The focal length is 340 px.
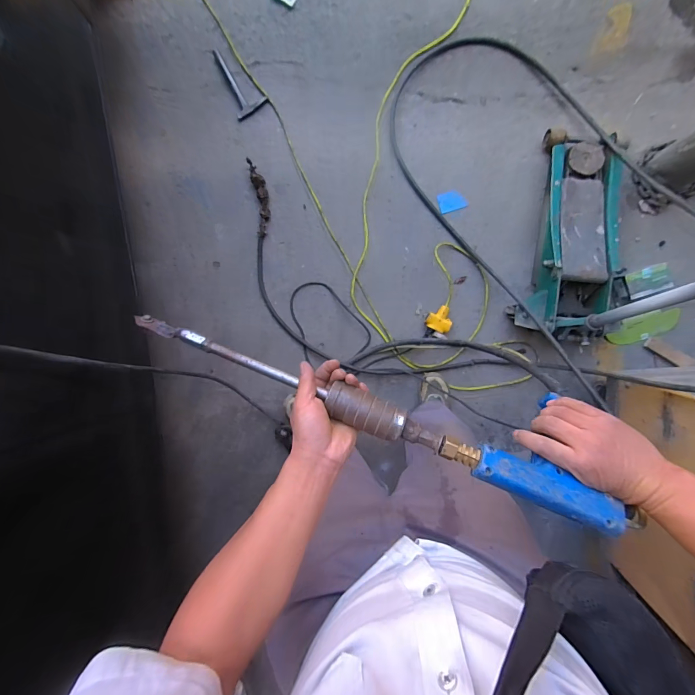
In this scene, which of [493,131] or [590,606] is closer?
[590,606]

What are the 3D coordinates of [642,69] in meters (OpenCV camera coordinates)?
(0.958, -0.903, 1.099)

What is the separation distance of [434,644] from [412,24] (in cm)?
157.6

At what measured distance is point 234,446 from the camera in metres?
1.262

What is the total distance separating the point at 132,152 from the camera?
1.166 m

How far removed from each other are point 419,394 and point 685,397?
67.3 cm

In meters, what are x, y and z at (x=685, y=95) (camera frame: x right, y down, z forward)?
(1.093, -0.814, 1.094)

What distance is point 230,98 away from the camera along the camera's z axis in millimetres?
1196

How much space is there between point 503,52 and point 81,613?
6.402ft

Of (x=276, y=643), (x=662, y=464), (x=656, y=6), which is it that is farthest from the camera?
(x=656, y=6)

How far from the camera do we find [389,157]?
3.744 ft

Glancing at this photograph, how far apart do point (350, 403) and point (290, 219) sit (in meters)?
0.940

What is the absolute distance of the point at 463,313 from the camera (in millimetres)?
1190

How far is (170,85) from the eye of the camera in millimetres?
1203

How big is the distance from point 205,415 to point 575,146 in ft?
5.059

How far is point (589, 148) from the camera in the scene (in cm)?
106.0

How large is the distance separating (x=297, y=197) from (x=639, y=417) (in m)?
1.217

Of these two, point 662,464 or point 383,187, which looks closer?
point 662,464

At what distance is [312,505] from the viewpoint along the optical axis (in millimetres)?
380

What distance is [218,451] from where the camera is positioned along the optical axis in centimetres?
126.5

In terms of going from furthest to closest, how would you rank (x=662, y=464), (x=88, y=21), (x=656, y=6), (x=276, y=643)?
(x=656, y=6), (x=88, y=21), (x=276, y=643), (x=662, y=464)

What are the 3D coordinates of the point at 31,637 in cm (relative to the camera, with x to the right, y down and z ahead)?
(-59.4, 54.6, 63.5)

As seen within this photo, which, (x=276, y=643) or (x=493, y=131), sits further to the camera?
(x=493, y=131)
